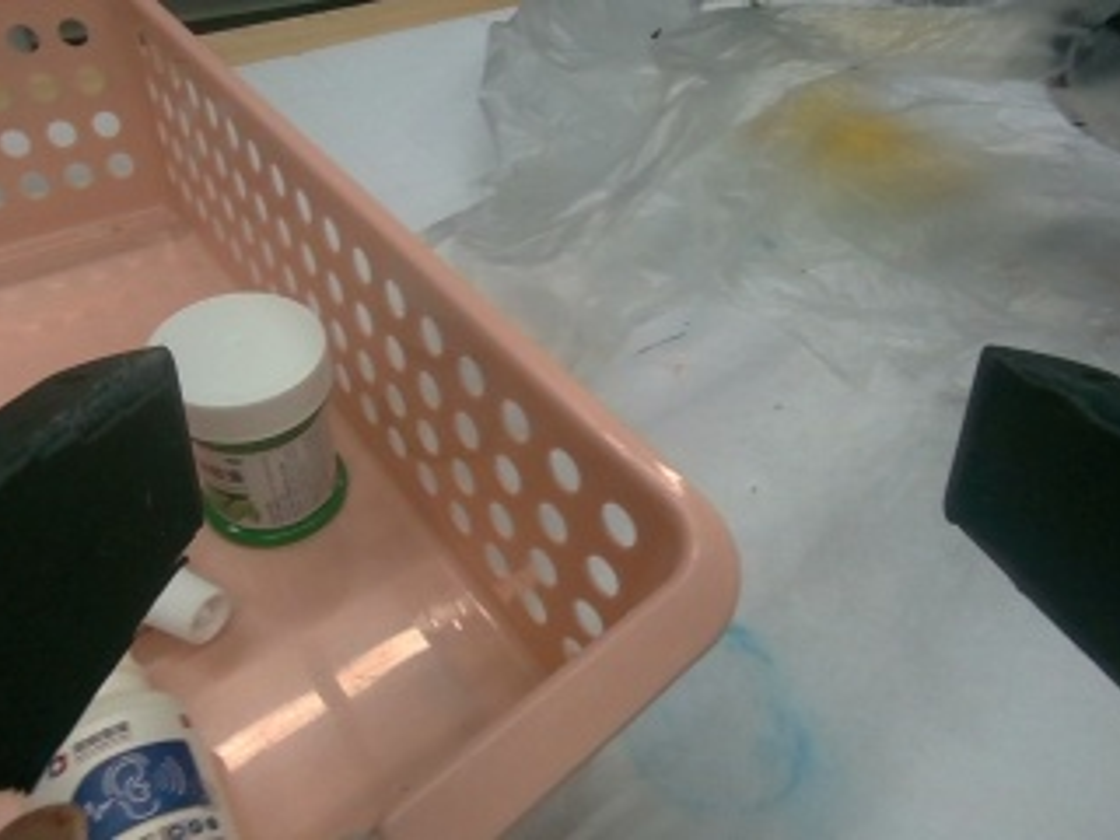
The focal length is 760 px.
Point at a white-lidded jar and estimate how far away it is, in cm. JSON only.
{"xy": [243, 341], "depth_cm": 17.6}
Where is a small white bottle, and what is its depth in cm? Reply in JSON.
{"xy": [131, 771], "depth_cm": 13.4}
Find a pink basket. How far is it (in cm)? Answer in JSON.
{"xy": [456, 638], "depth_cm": 18.8}
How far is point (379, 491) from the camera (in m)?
0.216
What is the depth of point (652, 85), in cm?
40.9
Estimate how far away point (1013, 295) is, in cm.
30.9
